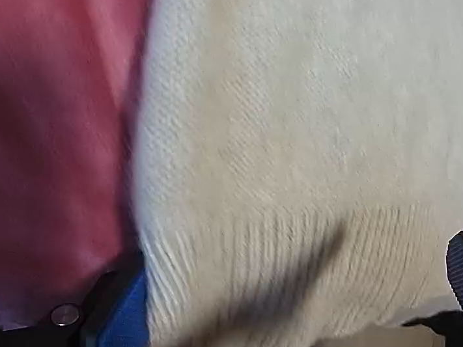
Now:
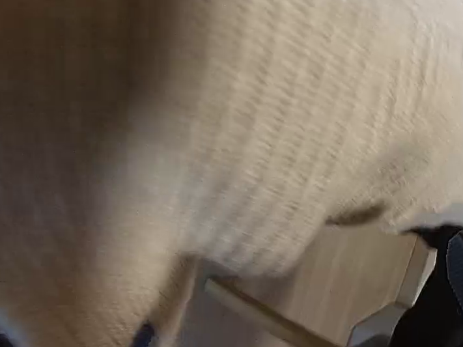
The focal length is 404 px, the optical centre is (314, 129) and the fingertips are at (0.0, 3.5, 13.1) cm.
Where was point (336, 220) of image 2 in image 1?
[336, 325]
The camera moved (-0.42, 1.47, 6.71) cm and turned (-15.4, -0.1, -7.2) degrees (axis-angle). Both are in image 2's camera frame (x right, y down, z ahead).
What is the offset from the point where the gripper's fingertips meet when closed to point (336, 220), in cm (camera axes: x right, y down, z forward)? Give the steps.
In image 1: (336, 325)
Lens distortion: large, but it has little effect on this depth
With the camera's turn undone = (336, 325) rotated by (15.4, 0.1, 7.2) degrees = (319, 205)
Parallax in x = 319 − 336 = -17 px
Pixels from centre = 319 − 314 = 5 px
Depth = (focal length × move right − pixels from centre × move ahead) / parallax = (404 × (-0.42) − 5 × 6.71) / (-17) = (-169.68 − 33.55) / (-17) = -203.23 / (-17) = 12.0 cm
Right of the camera = (x − centre x) × depth / focal length = (336 − 314) × 12.0 / 404 = 0.7 cm
Down from the camera = (y − centre y) × depth / focal length = (220 − 129) × 12.0 / 404 = 2.7 cm
Offset = (right, down, depth) − fingertips = (0.7, 2.7, 12.0) − (0.0, 3.5, 13.1) = (0.7, -0.8, -1.1) cm
Is that point where the fingertips would close? yes
